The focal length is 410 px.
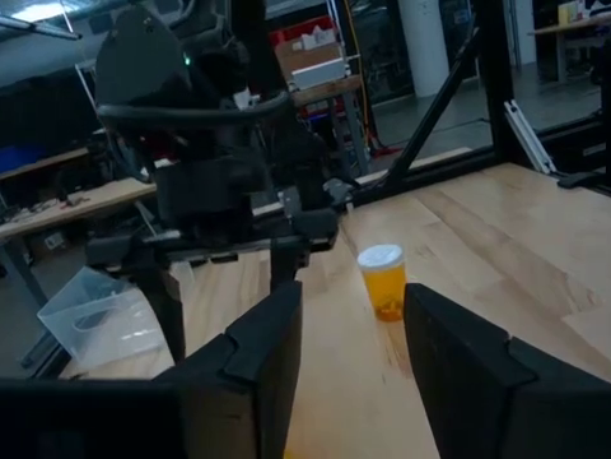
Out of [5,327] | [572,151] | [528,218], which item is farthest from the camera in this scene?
[5,327]

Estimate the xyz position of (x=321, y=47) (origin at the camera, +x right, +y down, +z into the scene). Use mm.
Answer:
(107, -1202, 2733)

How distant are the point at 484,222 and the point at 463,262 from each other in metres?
0.114

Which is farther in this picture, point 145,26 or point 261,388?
point 145,26

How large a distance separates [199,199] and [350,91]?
2.217 m

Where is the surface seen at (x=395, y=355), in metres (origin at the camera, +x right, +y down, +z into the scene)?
(0.081, 0.113, 0.366)

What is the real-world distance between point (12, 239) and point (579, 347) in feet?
9.155

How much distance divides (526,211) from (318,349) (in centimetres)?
36.3

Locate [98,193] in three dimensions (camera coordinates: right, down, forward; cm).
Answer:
(-133.2, -23.3, 270.9)

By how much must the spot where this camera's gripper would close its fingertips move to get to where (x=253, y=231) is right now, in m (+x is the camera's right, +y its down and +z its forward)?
(-0.054, -0.019, 0.207)

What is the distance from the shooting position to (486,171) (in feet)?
2.487

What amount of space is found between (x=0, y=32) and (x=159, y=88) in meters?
5.445

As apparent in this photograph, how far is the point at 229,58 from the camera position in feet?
1.085

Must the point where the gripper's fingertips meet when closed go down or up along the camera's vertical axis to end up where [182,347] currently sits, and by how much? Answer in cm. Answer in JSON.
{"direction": "down", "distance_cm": 6.5}

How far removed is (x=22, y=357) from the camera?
2712 mm

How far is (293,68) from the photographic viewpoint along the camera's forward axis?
2.733 meters

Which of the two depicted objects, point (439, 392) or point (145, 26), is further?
point (145, 26)

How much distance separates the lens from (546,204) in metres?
0.560

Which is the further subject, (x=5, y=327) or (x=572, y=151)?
(x=5, y=327)

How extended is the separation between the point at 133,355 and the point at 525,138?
2.327ft

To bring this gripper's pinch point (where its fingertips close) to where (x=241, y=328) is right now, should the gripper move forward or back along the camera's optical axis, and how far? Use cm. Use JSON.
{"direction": "back", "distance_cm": 3.1}

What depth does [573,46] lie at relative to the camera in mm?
4178

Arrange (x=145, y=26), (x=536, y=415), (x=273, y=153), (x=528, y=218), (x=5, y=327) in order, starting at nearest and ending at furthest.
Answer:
1. (x=536, y=415)
2. (x=145, y=26)
3. (x=528, y=218)
4. (x=273, y=153)
5. (x=5, y=327)

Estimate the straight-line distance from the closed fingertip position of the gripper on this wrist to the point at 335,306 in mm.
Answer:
369

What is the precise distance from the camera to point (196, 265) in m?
0.718

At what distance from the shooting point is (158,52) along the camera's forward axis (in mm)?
263

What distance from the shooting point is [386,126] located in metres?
4.663
